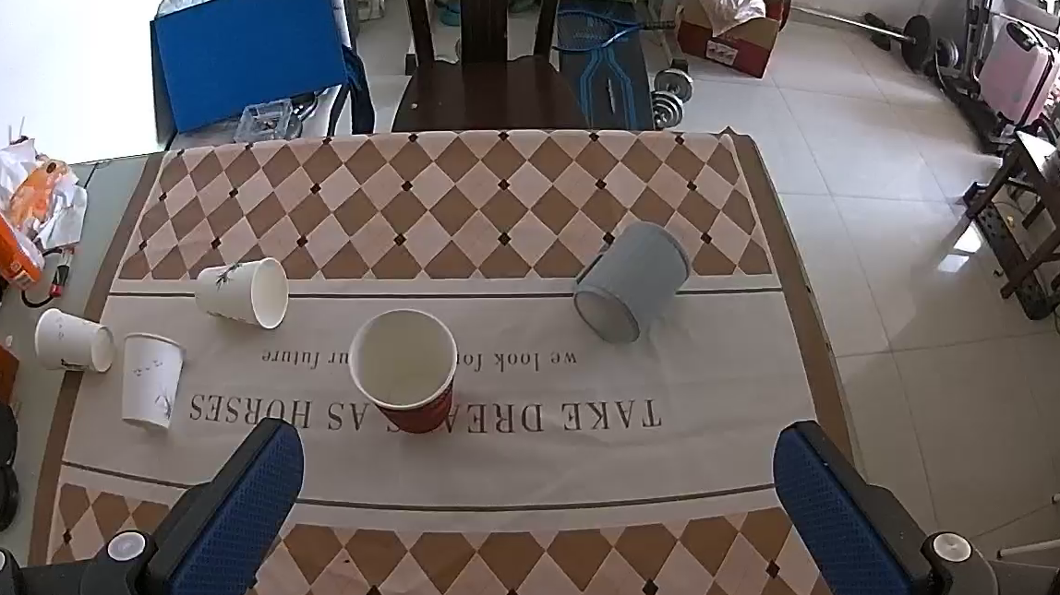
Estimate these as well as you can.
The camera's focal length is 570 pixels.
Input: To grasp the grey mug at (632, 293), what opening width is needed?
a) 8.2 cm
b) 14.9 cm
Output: a
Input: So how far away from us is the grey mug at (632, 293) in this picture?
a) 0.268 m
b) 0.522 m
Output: b
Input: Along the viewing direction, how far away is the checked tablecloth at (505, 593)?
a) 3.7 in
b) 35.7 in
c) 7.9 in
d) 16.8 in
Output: d
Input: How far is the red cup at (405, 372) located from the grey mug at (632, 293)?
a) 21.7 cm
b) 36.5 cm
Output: a
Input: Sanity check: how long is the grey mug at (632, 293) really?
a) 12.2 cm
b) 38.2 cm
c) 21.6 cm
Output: a
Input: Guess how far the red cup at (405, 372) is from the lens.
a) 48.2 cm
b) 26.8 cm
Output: a
